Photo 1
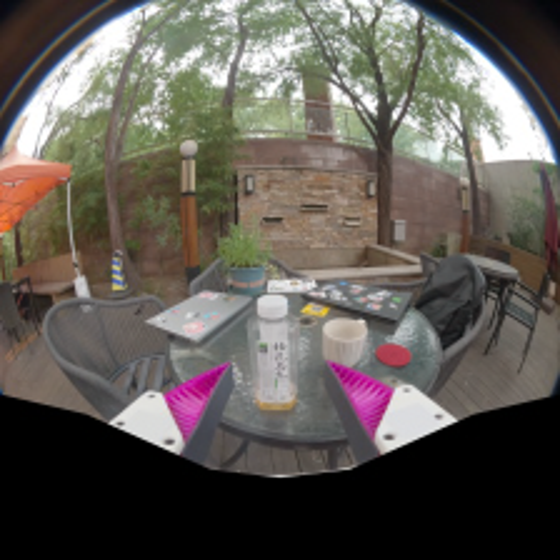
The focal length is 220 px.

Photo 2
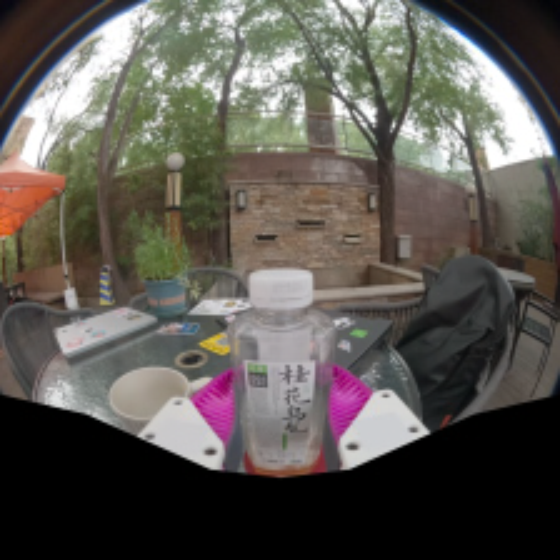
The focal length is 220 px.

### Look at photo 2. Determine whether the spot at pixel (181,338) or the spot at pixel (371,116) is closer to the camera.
the spot at pixel (181,338)

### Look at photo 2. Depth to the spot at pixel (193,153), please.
approximately 8.0 feet

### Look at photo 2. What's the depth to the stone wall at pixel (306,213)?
approximately 10.4 feet

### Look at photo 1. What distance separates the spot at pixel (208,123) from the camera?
approximately 7.7 feet

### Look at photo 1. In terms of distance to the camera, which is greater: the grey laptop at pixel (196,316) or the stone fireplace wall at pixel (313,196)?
the stone fireplace wall

